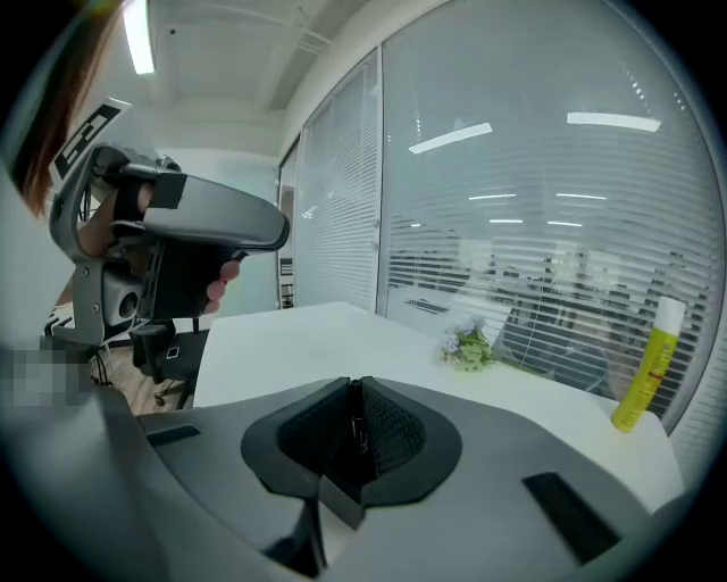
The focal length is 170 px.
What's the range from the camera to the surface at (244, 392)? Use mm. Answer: 237 millimetres
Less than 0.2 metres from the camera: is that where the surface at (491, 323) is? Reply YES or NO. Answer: NO
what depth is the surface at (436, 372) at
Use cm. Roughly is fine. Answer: 34 centimetres
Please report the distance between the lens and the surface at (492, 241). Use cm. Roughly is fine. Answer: 37 centimetres
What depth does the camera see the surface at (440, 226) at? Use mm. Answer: 484 millimetres
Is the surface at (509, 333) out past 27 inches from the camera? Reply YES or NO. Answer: NO
